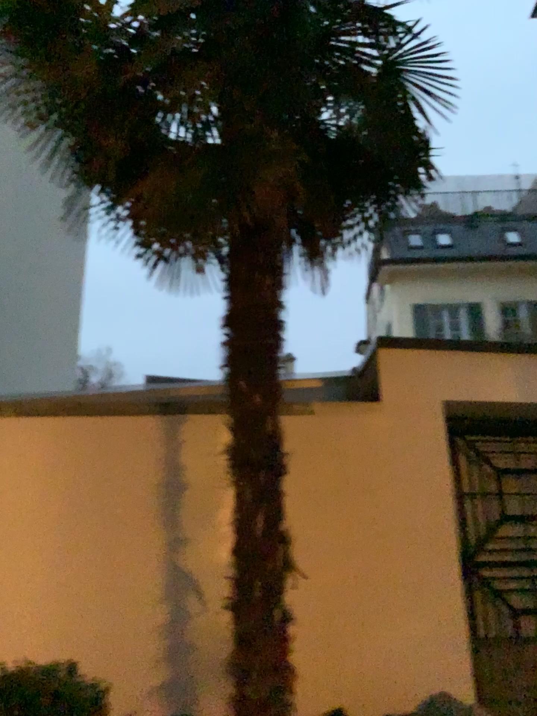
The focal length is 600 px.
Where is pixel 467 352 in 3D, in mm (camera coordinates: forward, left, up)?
(4156, -1383, -14)

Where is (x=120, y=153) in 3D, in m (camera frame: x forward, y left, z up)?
(3.14, 0.77, 1.03)

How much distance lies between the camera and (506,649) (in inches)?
154

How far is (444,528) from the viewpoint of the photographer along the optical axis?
3.72m

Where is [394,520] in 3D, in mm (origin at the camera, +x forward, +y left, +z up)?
(3713, -786, -1051)

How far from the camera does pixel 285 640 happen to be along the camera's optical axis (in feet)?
9.26

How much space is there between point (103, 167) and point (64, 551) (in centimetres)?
223

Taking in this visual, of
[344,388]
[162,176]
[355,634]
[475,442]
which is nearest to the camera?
[162,176]

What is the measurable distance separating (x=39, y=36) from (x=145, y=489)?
9.28 feet

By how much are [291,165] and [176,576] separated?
94.4 inches

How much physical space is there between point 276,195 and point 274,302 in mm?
568

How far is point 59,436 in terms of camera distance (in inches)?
148

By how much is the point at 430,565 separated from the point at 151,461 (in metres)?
1.83

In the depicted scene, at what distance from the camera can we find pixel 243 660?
9.16 feet

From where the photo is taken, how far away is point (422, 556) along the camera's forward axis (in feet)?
12.0

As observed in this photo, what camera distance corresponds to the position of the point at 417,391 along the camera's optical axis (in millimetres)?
4000

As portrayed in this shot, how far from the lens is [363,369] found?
408 cm

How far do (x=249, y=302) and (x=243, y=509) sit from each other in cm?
110

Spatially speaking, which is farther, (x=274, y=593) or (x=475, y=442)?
(x=475, y=442)

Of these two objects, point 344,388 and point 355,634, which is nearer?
point 355,634

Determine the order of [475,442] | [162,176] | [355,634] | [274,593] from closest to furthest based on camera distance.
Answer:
[274,593]
[162,176]
[355,634]
[475,442]

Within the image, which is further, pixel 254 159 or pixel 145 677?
pixel 145 677

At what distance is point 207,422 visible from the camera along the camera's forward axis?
3.87 meters
